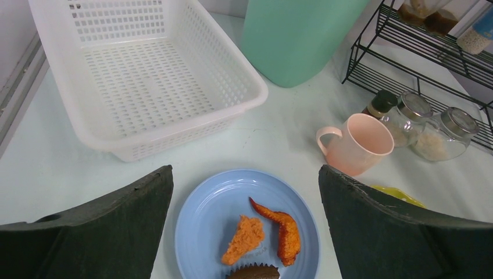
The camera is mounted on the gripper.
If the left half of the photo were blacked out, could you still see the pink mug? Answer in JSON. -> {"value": "yes"}
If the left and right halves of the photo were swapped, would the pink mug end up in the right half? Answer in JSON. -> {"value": "no"}
